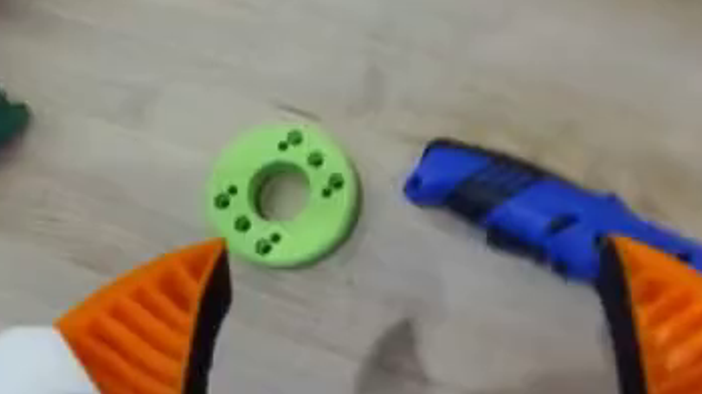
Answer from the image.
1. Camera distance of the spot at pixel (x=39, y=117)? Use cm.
49.7 cm
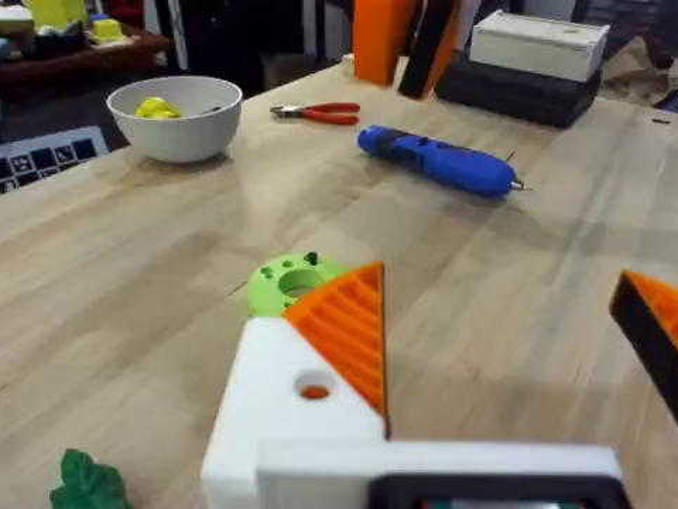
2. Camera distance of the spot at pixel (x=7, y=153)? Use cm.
140.7 cm
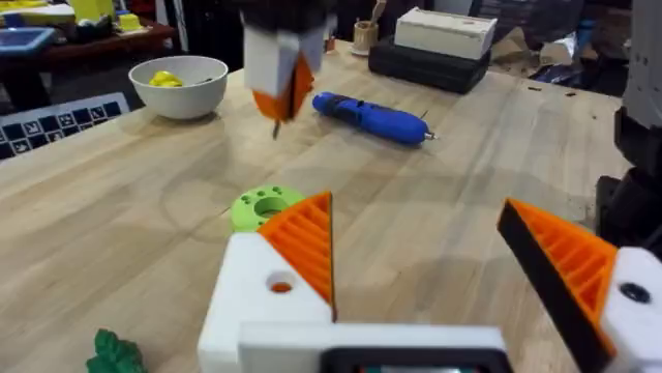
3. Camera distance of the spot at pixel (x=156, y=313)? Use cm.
32.8 cm
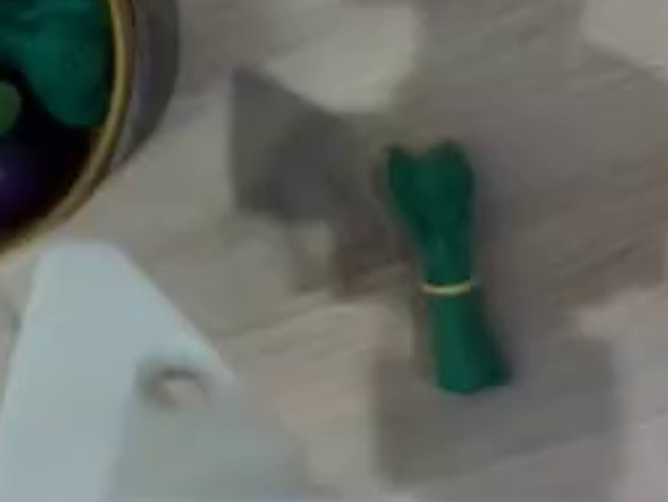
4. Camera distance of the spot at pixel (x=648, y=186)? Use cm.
38.8 cm
